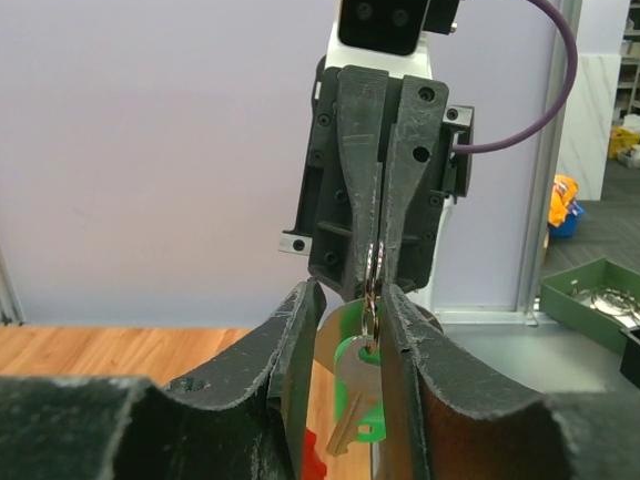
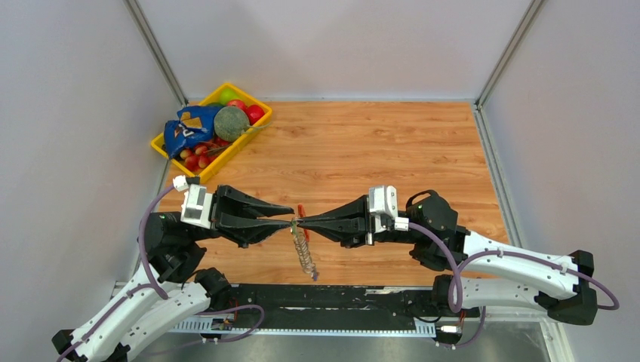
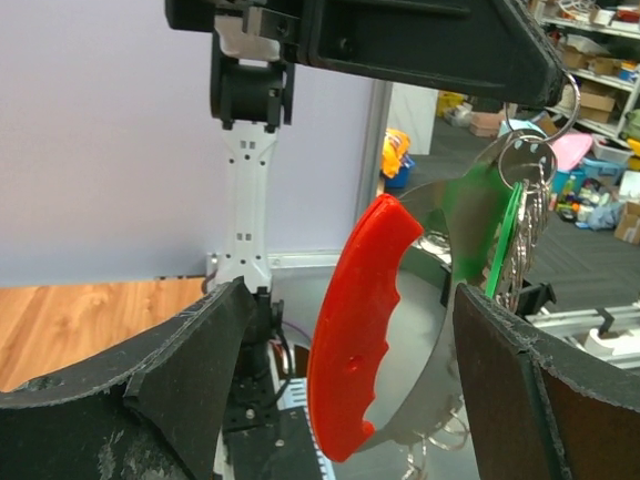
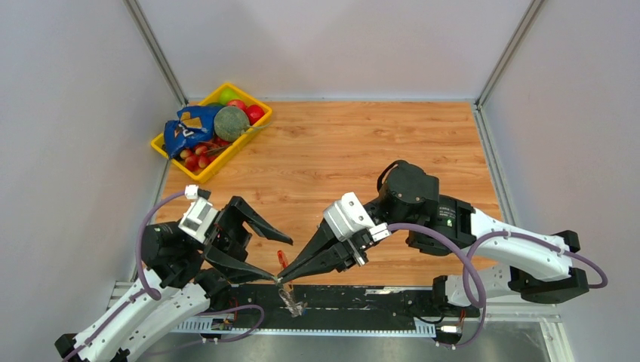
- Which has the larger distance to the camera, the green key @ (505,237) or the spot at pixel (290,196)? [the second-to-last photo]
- The more distant is the spot at pixel (290,196).
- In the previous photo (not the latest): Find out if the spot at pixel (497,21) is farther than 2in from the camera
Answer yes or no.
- yes
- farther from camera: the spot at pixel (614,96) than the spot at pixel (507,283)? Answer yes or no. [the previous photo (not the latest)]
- yes
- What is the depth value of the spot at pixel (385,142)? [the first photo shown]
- 8.5in from the camera.
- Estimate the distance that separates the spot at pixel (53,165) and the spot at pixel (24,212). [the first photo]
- Somewhere around 4.7in.
